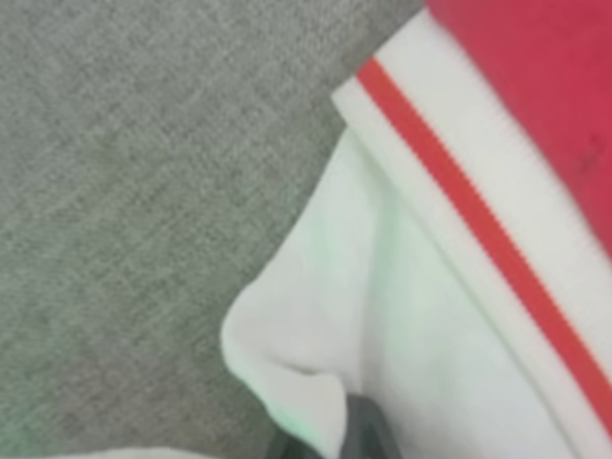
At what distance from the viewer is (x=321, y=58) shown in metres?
0.120

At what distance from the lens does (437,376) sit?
95mm

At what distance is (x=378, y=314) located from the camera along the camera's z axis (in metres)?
0.100

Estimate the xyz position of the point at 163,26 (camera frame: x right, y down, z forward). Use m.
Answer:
(-0.025, -0.035, 0.124)

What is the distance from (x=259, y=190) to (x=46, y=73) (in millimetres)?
43

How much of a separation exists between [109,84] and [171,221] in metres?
0.027

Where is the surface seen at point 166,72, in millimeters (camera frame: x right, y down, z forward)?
(-24, -27, 122)

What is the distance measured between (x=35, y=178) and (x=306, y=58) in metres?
0.050

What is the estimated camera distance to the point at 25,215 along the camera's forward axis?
0.115m

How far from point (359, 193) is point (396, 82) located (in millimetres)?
18

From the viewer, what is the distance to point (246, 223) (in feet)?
0.372

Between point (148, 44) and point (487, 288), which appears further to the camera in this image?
point (148, 44)

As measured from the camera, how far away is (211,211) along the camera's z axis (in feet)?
0.379

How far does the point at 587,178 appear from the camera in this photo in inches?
3.94

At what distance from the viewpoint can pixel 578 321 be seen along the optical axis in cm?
9.5

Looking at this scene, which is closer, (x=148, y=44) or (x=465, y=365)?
(x=465, y=365)

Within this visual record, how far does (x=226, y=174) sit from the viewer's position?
0.385ft

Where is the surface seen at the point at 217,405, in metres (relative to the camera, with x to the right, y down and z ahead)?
(-0.014, 0.027, 0.104)

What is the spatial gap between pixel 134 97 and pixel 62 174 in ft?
0.059

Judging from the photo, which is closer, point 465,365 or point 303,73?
point 465,365

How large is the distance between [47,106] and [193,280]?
0.040 meters
